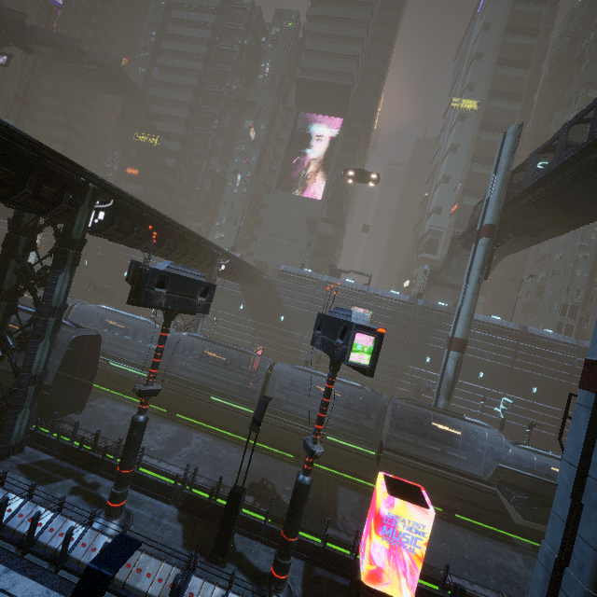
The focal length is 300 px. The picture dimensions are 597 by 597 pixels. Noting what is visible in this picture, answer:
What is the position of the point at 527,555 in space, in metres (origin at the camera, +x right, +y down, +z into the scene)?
(13.25, 14.86, 17.27)

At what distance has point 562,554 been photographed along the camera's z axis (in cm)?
952

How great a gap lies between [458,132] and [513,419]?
49.8 m

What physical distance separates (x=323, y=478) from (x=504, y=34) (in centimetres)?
7589

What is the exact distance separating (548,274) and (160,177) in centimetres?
6912

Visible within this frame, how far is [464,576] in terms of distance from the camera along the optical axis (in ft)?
46.9

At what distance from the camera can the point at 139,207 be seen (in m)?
15.7

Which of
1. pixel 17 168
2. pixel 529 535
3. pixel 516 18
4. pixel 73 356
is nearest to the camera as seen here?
pixel 17 168

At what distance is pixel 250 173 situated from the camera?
53.8 m

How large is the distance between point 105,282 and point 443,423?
44.6m

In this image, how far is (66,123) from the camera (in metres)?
59.4

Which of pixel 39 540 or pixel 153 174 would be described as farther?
pixel 153 174

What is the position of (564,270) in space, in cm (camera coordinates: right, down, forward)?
(4210, -435, 4719)

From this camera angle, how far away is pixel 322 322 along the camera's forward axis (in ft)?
34.6

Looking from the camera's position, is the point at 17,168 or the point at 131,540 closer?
the point at 131,540

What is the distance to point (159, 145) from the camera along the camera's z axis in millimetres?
53406

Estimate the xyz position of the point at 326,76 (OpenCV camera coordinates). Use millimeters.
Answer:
(4445, -35787, 48219)

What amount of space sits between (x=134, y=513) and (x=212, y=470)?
607cm

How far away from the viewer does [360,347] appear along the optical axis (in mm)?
8781

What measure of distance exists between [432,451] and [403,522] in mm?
5452

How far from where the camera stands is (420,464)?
18.4 metres

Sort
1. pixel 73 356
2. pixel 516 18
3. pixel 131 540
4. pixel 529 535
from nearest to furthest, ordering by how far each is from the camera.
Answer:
pixel 131 540
pixel 73 356
pixel 529 535
pixel 516 18

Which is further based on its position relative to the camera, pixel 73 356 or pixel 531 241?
pixel 531 241
